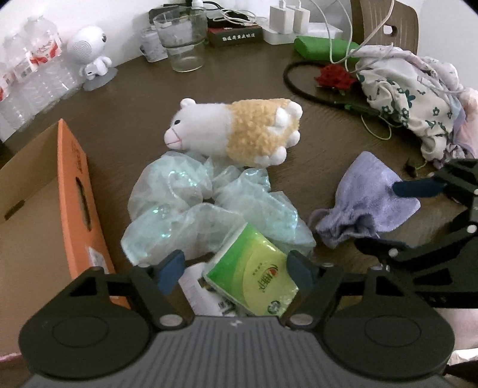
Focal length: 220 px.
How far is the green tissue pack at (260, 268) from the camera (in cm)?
15.5
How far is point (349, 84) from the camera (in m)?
0.277
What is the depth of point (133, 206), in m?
0.161
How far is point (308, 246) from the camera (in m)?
0.161
